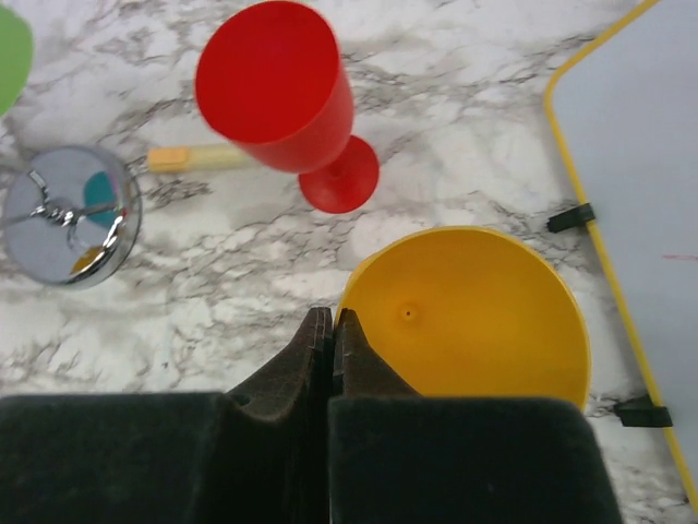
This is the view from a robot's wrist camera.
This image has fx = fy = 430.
Between the surface at <92, 95> and the surface at <500, 331>, the one lying at greater depth is the surface at <92, 95>.
Of the surface at <244, 158> and the surface at <593, 174>, nearest the camera position is the surface at <593, 174>.
Looking through the camera, the surface at <630, 401> is about 32 cm away.
Depth comparison of the surface at <92, 115> and the surface at <303, 104>: the farther is the surface at <92, 115>.
Measured point to point, the surface at <303, 104> and the surface at <500, 331> are 16 cm apart.
